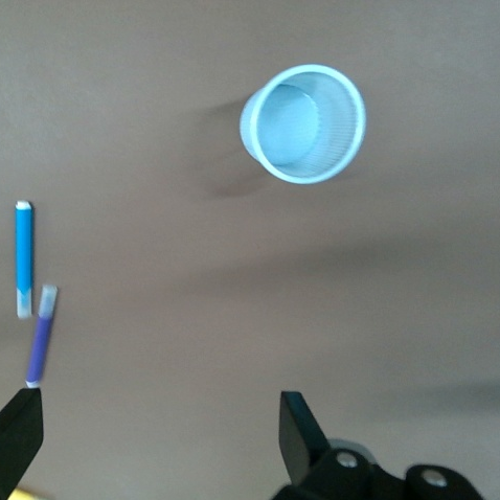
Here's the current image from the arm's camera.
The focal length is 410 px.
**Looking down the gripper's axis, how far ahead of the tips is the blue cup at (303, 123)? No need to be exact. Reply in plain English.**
The remaining forward travel before the fingers are even with the blue cup at (303, 123) is 26 cm.

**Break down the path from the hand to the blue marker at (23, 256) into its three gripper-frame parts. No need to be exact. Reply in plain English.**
Along the gripper's own axes, the blue marker at (23, 256) is offset from the fingertips by 17 cm to the left, 2 cm up and 29 cm forward.

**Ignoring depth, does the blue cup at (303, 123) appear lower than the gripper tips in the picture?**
No.

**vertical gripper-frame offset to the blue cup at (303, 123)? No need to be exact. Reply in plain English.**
Measured in the wrist cam image, the blue cup at (303, 123)'s vertical distance from the end effector's aim line is 16 cm up.

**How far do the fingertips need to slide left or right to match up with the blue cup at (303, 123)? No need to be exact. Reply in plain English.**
The lateral offset of the blue cup at (303, 123) from the gripper fingertips is 13 cm to the right.

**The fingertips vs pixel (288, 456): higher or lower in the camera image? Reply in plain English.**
The fingertips are higher in the camera image.

